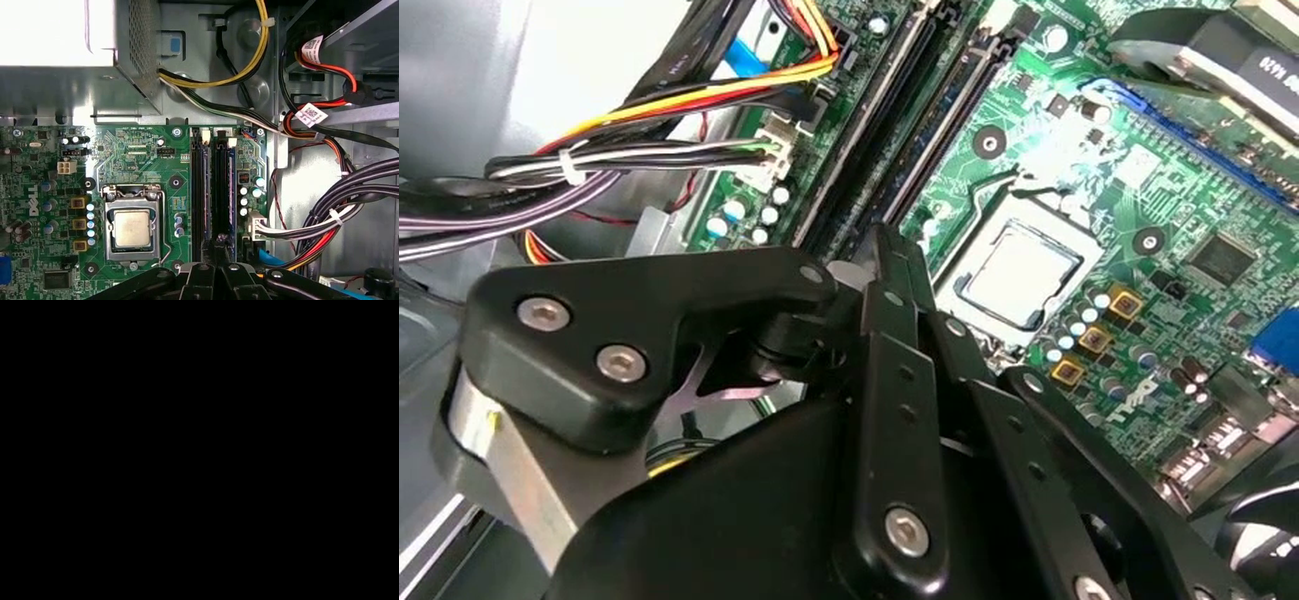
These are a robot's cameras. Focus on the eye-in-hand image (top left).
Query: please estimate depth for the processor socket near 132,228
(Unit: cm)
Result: 21.1 centimetres
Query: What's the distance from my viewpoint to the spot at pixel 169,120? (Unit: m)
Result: 0.223 metres
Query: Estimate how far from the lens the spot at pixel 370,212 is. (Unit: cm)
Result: 25.0 centimetres
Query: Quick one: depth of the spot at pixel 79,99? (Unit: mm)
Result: 129 millimetres
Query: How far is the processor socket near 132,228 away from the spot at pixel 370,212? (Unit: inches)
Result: 9.3 inches
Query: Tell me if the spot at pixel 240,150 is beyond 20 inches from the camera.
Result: nope
